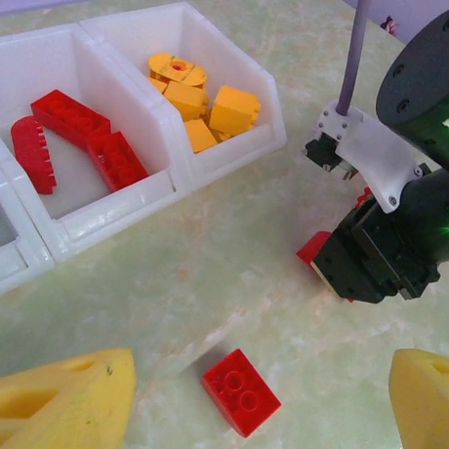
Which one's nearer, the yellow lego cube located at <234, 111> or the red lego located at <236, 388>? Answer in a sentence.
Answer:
Between the yellow lego cube located at <234, 111> and the red lego located at <236, 388>, the one that comes first in depth is the red lego.
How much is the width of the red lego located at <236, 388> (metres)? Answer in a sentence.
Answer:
The span of the red lego located at <236, 388> from edge to edge is 0.047 meters.
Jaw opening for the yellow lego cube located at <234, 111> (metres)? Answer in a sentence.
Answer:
A grasp on the yellow lego cube located at <234, 111> requires a jaw opening of about 0.043 meters.
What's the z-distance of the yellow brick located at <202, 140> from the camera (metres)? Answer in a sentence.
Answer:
The depth of the yellow brick located at <202, 140> is 0.360 meters.
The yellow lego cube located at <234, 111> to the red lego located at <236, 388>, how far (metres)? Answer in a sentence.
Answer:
The distance separating the yellow lego cube located at <234, 111> and the red lego located at <236, 388> is roughly 0.239 meters.
